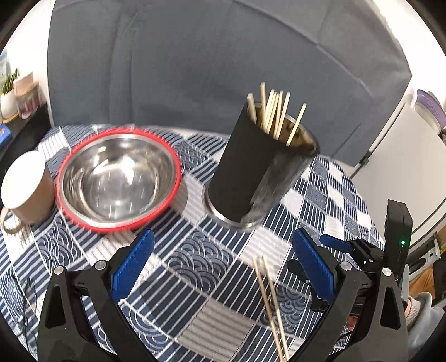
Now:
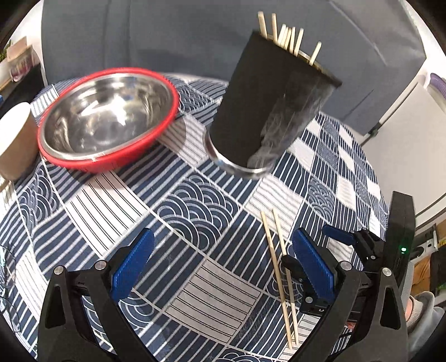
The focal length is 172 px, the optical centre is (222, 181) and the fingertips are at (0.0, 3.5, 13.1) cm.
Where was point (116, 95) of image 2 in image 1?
[125, 155]
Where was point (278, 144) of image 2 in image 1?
[266, 206]
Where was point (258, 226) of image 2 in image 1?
[251, 271]
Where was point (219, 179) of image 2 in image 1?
[217, 234]
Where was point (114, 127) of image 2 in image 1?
[124, 187]
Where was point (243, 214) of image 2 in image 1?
[238, 262]
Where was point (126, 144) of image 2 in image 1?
[142, 215]
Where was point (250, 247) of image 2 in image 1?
[244, 288]
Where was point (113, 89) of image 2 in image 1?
[122, 149]
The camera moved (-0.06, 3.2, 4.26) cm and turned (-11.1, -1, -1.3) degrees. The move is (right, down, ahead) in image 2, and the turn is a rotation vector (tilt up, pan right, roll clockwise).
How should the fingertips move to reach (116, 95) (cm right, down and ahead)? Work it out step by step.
Same point in image 1: (125, 155)
Lens distortion: too large to triangulate
Estimated depth ~ 18.5 cm
Right of the camera ~ -14.7 cm
Down from the camera ~ -12.1 cm
Offset = (right, down, depth) - fingertips = (-14.7, -12.1, 18.5) - (0.0, 3.5, 13.1) = (-14.7, -15.6, 5.4) cm
Would closing now pinch that exact spot? no
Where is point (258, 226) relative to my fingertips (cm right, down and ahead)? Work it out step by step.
Same point in image 1: (251, 271)
Lens distortion: too large to triangulate
Estimated depth ~ 19.8 cm
Right of the camera ~ 4.4 cm
Down from the camera ~ 5.4 cm
Offset = (right, down, depth) - fingertips = (4.4, 5.4, 19.8) - (0.0, 3.5, 13.1) = (4.4, 1.9, 6.7) cm
Would closing now pinch that exact spot? no
